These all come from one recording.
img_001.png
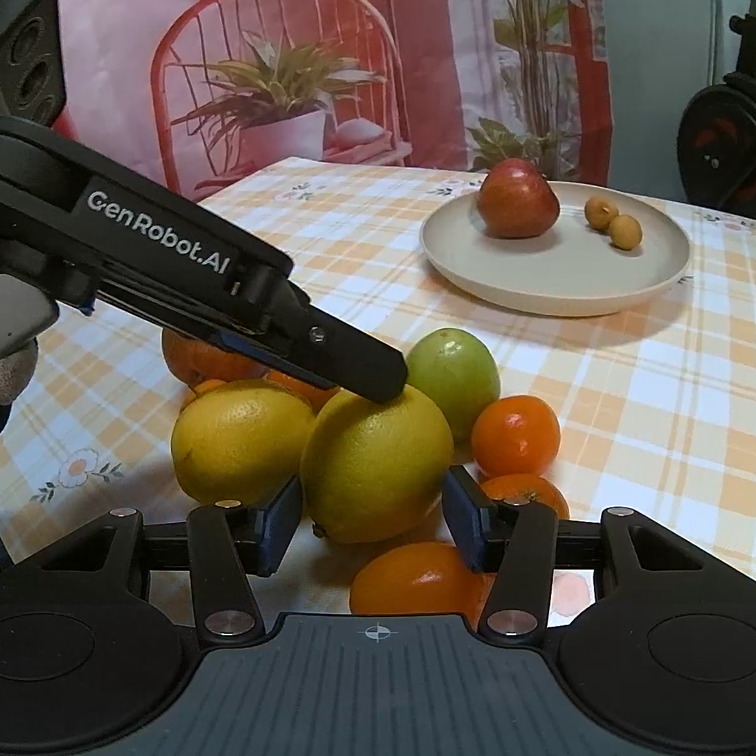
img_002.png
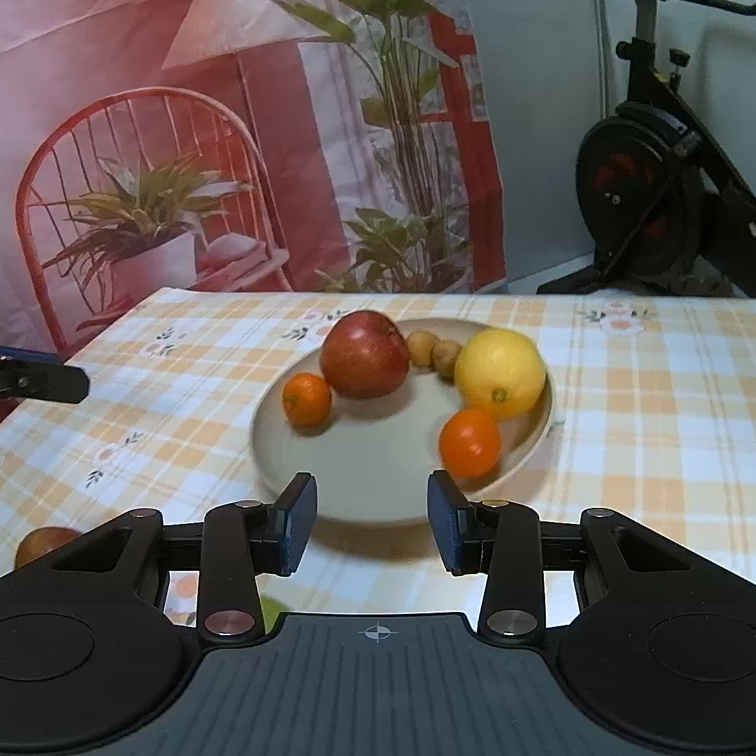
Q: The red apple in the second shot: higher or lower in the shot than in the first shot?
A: Lower.
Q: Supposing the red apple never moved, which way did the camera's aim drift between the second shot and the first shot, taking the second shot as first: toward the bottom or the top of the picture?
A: The bottom.
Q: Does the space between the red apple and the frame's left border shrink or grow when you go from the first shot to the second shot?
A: Shrink.
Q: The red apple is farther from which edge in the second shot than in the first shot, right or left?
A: Right.
